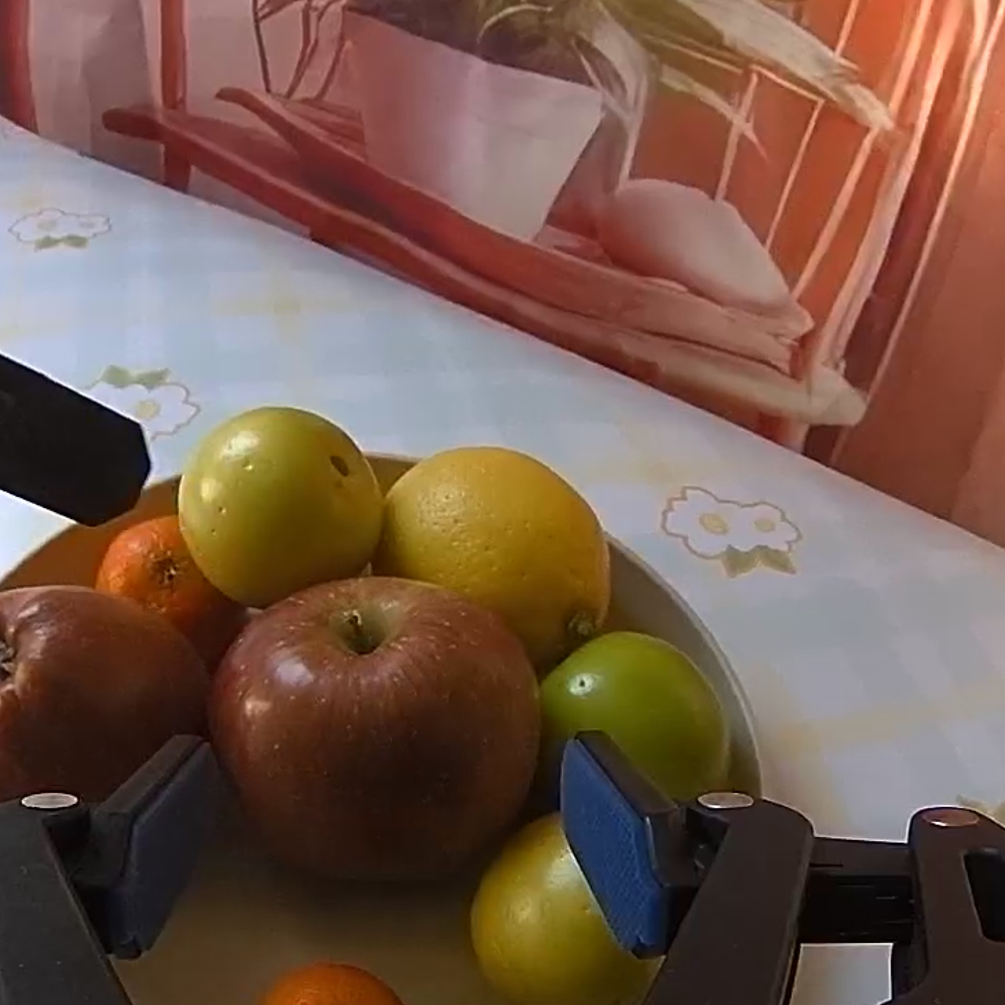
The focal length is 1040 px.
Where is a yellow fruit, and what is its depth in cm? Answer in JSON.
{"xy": [486, 522], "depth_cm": 23.0}
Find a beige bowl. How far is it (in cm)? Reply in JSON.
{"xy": [248, 920], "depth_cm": 21.2}
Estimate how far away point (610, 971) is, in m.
0.168
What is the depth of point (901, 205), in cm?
36.0
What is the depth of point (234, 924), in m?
0.210
